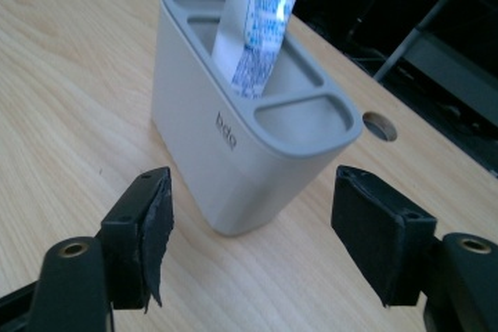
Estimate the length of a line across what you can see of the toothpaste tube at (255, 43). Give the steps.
True span ≈ 4.2 cm
Endpoints: (217, 32), (278, 51)
Apparent span = √((278 − 217)² + (51 − 32)²) = 64 px
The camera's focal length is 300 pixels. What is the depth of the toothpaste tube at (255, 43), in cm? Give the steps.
Distance = focal length × true span ÷ apparent span = 300 × 4.2 ÷ 64 = 19.7 cm
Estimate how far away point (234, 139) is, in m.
0.160
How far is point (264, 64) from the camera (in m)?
0.192
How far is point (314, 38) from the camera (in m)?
0.460
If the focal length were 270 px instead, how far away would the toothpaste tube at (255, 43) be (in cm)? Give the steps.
Distance = focal length × true span ÷ apparent span = 270 × 4.2 ÷ 64 = 17.7 cm
